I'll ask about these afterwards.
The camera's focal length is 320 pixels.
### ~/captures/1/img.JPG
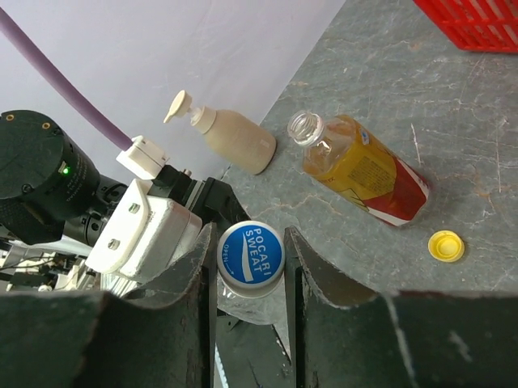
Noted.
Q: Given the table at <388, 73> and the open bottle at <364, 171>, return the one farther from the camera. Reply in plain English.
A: The table, by depth.
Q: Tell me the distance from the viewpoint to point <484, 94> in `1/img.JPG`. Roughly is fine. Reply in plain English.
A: 35 cm from the camera.
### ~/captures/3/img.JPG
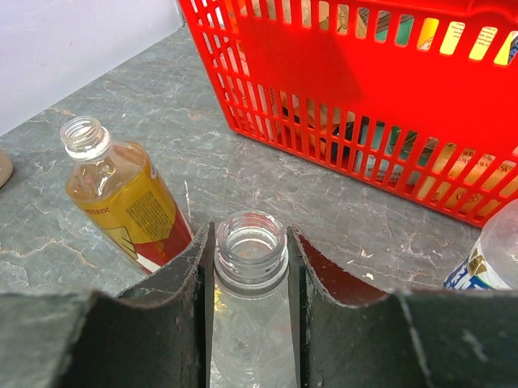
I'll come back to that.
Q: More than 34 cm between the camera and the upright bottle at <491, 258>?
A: No
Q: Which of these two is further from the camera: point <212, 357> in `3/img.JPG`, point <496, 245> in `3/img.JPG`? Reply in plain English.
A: It would be point <212, 357> in `3/img.JPG`.
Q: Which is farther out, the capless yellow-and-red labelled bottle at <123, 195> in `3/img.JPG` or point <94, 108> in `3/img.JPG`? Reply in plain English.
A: Point <94, 108> in `3/img.JPG` is more distant.
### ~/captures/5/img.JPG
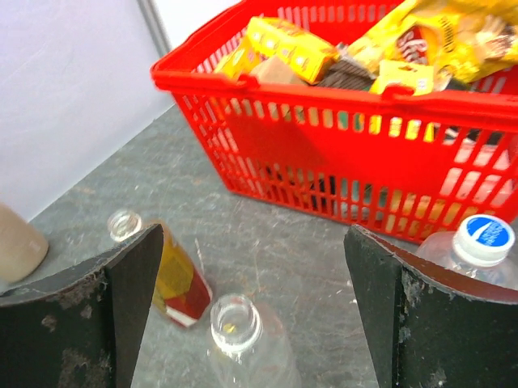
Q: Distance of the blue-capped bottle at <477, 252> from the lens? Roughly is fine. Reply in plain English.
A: The camera is 20 cm from the blue-capped bottle at <477, 252>.
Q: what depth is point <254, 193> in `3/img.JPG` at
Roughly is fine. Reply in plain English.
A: Its depth is about 40 cm.
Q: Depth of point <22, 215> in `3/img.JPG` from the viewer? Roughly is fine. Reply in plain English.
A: The depth is 42 cm.
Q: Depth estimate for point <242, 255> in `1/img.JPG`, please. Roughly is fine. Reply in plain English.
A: Around 13 cm.
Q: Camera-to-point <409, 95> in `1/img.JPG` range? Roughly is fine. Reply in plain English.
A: It's about 43 cm away.
